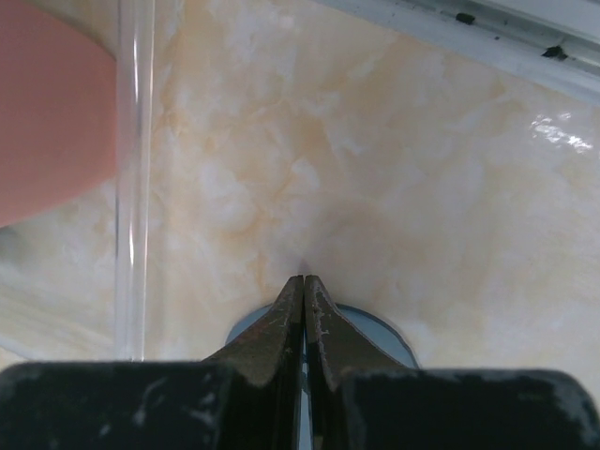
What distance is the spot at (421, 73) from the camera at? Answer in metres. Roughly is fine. 0.12 m
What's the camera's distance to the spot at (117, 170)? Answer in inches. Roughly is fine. 7 in
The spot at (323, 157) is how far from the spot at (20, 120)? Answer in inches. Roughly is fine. 4 in
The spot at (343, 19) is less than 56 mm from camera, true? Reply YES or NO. NO
